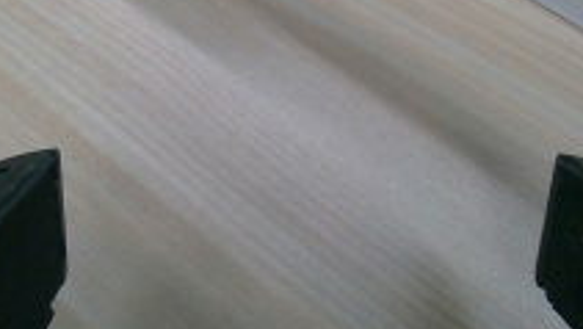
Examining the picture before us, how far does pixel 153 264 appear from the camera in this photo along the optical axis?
4.65 inches

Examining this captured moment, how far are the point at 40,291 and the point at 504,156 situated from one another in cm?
9.8

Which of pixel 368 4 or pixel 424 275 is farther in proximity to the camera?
pixel 368 4

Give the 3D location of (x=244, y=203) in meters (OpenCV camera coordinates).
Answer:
(-0.010, 0.008, 0.124)

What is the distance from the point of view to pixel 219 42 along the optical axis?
0.14m

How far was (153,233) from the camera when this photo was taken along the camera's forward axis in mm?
120

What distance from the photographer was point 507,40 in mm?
145

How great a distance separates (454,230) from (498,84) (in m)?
0.04

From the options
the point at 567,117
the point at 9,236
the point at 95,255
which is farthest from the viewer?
the point at 567,117

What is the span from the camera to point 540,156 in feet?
0.44

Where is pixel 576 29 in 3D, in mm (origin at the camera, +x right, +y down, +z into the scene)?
(68, -33, 148)

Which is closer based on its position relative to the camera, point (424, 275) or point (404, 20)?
point (424, 275)

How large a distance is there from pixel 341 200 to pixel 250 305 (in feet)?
0.09

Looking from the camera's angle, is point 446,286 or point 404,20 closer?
point 446,286

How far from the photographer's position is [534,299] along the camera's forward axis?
0.12m

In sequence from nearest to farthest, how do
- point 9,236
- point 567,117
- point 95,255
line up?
1. point 9,236
2. point 95,255
3. point 567,117

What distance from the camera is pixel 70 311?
11.3 cm

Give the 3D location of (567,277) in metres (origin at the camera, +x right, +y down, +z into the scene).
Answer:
(0.040, 0.016, 0.091)

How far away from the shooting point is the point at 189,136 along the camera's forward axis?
0.421 ft

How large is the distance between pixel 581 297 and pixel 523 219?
42 mm

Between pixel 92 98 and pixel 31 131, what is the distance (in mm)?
15

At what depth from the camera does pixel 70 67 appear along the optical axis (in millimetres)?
131
